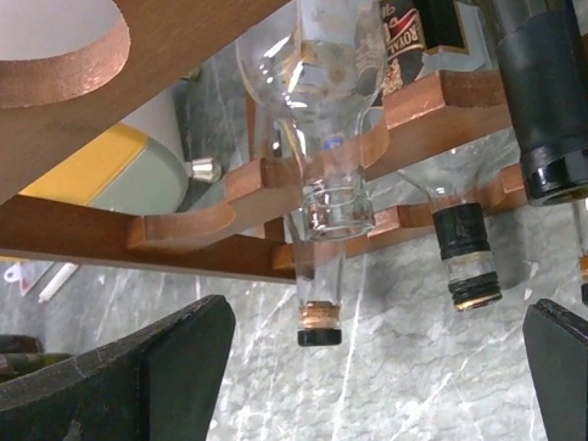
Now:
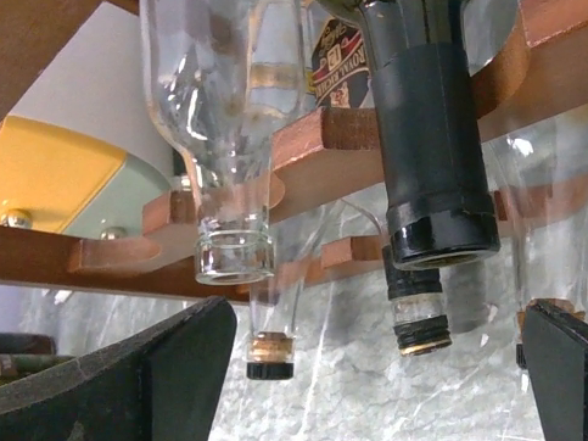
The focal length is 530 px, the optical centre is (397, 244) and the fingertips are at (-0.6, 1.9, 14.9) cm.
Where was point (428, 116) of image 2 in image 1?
[557, 72]
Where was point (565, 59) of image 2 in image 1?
out of view
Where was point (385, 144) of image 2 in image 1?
[515, 98]
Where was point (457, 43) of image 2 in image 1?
[571, 10]
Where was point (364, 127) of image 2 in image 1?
[475, 87]
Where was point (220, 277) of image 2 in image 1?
[328, 231]
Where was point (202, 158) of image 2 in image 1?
[302, 125]
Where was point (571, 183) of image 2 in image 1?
out of view
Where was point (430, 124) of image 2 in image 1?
[559, 78]
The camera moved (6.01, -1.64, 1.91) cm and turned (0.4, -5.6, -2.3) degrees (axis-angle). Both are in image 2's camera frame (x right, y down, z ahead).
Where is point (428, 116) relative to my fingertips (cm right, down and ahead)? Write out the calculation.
In image 1: (557, 72)
Lens distortion: small
Corrected for the turn = (557, 72) rotated by (-0.4, 5.6, 2.3) degrees = (622, 78)
Parallax in x = 622 - 428 = 194 px
Pixels from centre = 622 - 397 = 225 px
Depth = (focal length * move right - pixels from centre * move ahead) / parallax = (530 * 6.01 - 225 * 1.91) / 194 = (3185.3 - 429.75) / 194 = 2755.55 / 194 = 14.2 cm
Right of the camera = (x - centre x) * depth / focal length = (428 - 397) * 14.2 / 530 = 0.8 cm
Down from the camera = (y - centre y) * depth / focal length = (116 - 244) * 14.2 / 530 = -3.4 cm
Offset = (right, down, depth) - fingertips = (0.8, -3.4, 14.2) - (-0.6, 1.9, 14.9) = (1.4, -5.3, -0.7) cm
Between the fingers? no
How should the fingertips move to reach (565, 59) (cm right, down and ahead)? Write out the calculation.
In image 1: out of view, so can't triangulate
Depth: about 13.0 cm
Right of the camera = (x - centre x) * depth / focal length = (565 - 397) * 13.0 / 530 = 4.1 cm
Down from the camera = (y - centre y) * depth / focal length = (59 - 244) * 13.0 / 530 = -4.5 cm
Offset = (right, down, depth) - fingertips = (4.1, -4.5, 13.0) - (-0.6, 1.9, 14.9) = (4.7, -6.4, -1.9) cm
Between the fingers? no
